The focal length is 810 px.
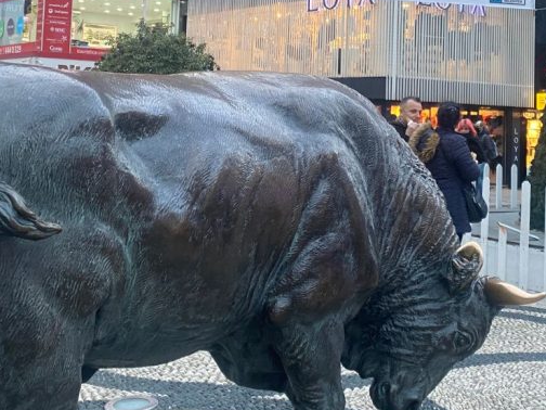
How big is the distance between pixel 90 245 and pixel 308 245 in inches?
26.1

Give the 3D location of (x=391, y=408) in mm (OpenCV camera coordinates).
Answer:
(399, 681, 2721)

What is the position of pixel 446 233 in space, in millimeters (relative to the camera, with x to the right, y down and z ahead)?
(587, 97, 2704)

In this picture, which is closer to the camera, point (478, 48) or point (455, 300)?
point (455, 300)

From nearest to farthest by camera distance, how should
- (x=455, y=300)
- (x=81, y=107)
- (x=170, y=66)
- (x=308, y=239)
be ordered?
(x=81, y=107)
(x=308, y=239)
(x=455, y=300)
(x=170, y=66)

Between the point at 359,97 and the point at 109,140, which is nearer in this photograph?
the point at 109,140

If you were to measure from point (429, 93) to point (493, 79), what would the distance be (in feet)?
8.42

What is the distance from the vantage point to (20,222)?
167 centimetres

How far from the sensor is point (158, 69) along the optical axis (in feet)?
69.7

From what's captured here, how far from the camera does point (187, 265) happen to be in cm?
206

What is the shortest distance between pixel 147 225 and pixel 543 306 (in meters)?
5.92

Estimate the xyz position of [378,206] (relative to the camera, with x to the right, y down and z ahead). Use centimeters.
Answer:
(34, 0, 256)

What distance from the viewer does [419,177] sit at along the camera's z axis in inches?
105

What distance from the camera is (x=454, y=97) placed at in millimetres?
23665

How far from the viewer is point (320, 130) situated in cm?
239

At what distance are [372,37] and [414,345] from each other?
2058 cm

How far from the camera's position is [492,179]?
24795mm

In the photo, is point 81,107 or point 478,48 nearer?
point 81,107

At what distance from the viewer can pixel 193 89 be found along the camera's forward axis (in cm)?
225

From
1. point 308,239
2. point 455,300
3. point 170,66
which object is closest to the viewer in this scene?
point 308,239

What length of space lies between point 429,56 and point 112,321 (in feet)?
72.3

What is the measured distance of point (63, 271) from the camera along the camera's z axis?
71.5 inches

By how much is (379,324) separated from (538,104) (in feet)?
79.4
